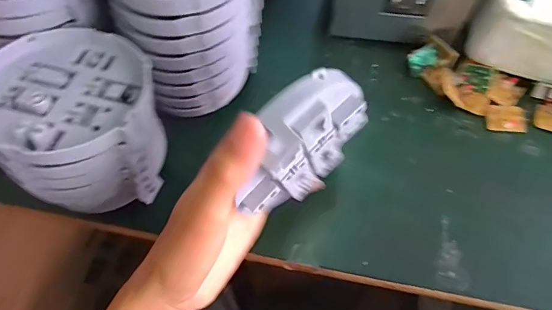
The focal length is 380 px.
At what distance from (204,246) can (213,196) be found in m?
0.029

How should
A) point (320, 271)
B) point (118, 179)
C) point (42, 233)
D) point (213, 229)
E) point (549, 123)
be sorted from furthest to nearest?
1. point (42, 233)
2. point (549, 123)
3. point (320, 271)
4. point (118, 179)
5. point (213, 229)

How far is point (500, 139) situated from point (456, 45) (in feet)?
0.317

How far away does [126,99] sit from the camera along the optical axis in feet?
0.840

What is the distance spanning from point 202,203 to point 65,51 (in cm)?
16.9

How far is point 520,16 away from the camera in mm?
291

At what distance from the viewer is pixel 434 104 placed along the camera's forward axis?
36.2cm

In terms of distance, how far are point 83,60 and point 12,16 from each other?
4.8cm

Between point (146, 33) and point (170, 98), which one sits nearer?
point (146, 33)

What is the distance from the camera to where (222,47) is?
0.290 metres

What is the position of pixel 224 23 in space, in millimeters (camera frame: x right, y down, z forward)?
(-37, -93, 273)

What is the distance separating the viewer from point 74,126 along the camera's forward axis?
0.240 meters

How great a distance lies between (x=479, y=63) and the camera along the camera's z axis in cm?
35.3

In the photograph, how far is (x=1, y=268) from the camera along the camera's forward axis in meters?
0.471

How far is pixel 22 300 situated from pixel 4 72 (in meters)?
0.398

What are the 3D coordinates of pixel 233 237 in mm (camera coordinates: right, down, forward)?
(-29, 56, 262)

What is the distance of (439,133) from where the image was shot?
354mm

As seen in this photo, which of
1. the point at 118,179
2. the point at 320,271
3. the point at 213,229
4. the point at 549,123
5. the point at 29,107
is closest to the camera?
the point at 213,229

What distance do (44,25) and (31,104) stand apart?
66 millimetres

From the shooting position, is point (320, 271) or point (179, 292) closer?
point (179, 292)

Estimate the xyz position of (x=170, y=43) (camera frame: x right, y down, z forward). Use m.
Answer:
(-0.074, -0.078, 0.270)

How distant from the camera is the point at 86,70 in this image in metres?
0.267

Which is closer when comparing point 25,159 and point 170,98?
point 25,159
